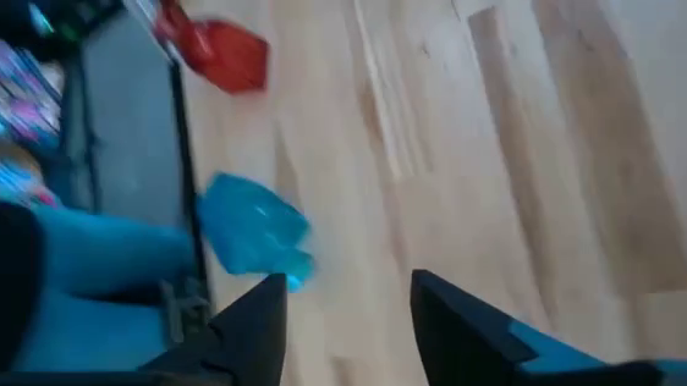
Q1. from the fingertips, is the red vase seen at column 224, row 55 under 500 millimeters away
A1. yes

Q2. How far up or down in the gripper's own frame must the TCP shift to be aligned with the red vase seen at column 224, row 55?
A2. up by 70 millimeters

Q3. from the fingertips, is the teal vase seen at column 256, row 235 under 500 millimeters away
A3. yes

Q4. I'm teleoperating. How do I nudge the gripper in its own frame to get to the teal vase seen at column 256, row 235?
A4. left by 61 millimeters, down by 81 millimeters, forward by 230 millimeters

